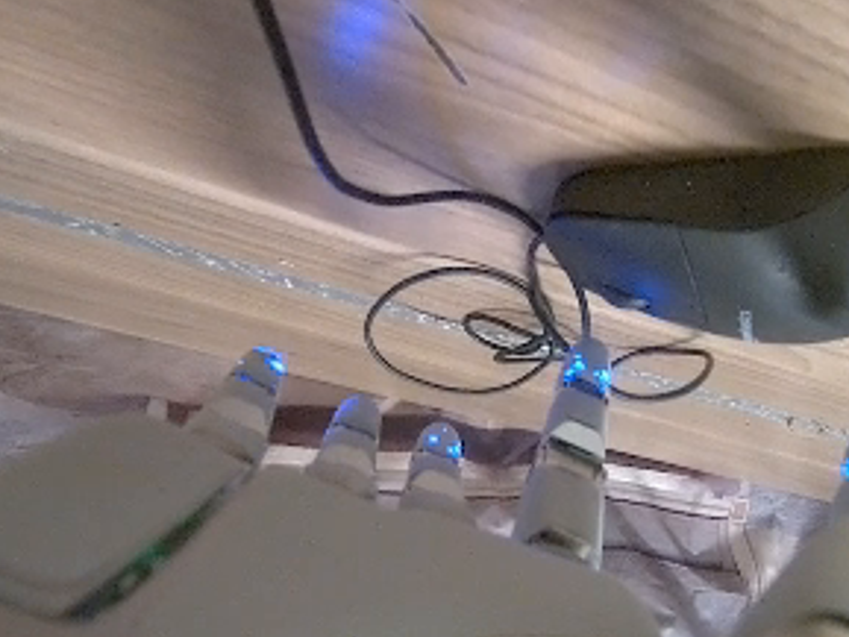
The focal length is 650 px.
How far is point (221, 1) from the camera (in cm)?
13.9
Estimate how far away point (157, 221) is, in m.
0.271
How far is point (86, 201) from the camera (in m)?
0.262
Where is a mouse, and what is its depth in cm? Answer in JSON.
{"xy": [777, 245], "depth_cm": 15.4}
